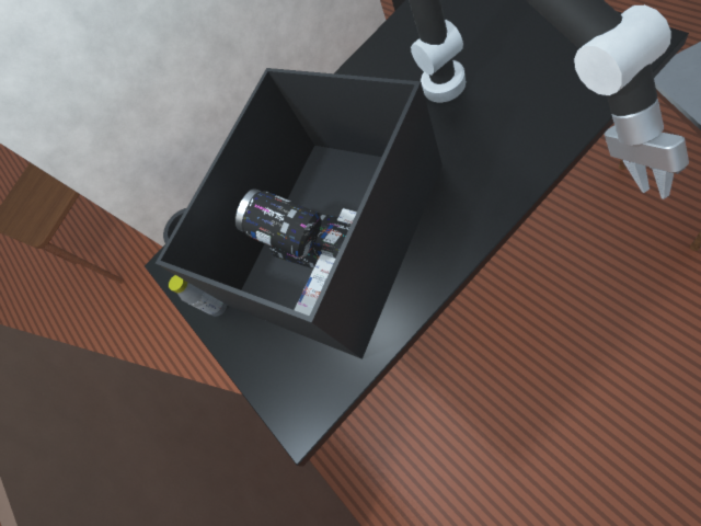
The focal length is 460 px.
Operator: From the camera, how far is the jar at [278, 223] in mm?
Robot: 727mm
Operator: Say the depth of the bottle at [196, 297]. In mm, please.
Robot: 844mm
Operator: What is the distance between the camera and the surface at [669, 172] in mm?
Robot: 593mm
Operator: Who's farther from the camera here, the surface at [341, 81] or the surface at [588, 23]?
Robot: the surface at [341, 81]
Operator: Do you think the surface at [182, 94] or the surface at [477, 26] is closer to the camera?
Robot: the surface at [477, 26]
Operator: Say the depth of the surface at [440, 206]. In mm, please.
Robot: 857mm
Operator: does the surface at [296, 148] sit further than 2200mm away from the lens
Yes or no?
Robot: no
